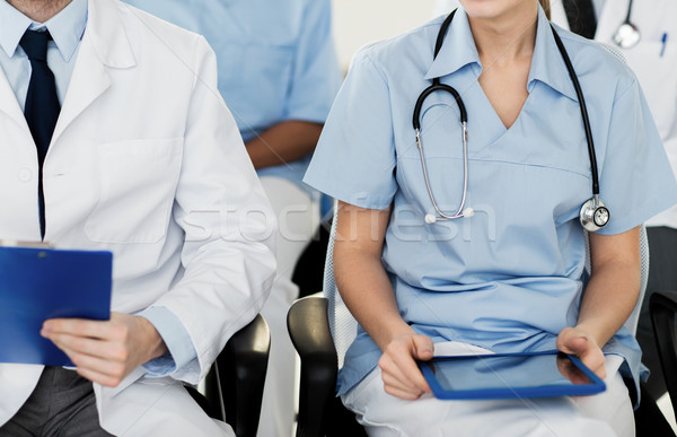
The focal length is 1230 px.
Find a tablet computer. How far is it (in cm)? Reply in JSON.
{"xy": [509, 375], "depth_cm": 152.0}
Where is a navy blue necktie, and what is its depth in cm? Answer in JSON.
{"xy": [40, 105], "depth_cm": 156.8}
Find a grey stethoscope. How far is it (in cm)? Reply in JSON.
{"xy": [589, 209], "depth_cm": 169.2}
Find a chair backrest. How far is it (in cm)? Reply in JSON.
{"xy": [350, 323], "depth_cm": 182.6}
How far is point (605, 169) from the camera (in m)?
1.729
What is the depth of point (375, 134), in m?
1.728
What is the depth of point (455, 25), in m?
1.782
